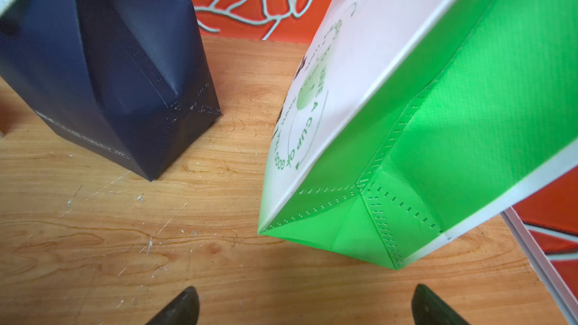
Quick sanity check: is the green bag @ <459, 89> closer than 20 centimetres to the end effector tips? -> yes
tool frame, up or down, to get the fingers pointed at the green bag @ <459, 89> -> up
